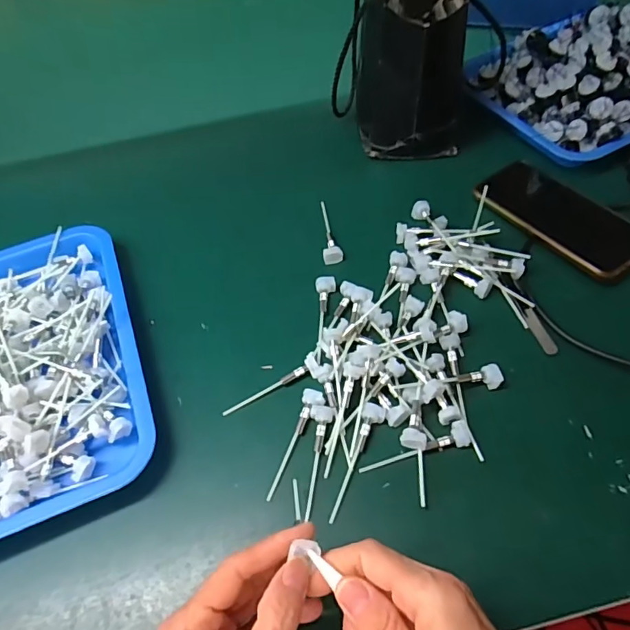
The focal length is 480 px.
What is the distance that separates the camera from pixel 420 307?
1.419ft

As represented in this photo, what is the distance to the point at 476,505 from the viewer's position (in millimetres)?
345

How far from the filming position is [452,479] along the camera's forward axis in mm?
355

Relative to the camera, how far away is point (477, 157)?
55.2cm

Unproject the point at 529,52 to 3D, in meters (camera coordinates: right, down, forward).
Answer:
(0.250, -0.306, 0.565)

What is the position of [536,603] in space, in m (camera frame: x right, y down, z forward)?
(0.140, 0.183, 0.307)

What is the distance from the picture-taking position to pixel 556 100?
1.757 feet

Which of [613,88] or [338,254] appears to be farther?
[613,88]

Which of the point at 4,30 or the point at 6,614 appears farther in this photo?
the point at 4,30

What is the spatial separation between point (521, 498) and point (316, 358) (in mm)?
184

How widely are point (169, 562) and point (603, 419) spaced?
340 millimetres

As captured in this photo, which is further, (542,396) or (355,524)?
(542,396)

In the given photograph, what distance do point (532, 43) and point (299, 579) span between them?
2.007ft

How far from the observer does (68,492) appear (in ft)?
1.159

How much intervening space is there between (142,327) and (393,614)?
32.3cm

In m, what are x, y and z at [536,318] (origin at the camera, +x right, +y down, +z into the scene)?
(0.195, 0.003, 0.427)

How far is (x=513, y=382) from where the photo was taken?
0.393m

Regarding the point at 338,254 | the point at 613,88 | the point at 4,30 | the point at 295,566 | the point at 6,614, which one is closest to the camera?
the point at 295,566

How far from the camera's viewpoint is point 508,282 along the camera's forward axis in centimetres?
44.5

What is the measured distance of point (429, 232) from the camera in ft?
1.581

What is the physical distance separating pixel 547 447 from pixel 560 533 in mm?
61

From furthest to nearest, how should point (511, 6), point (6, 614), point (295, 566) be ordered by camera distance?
point (511, 6), point (6, 614), point (295, 566)

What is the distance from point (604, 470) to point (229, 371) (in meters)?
0.302
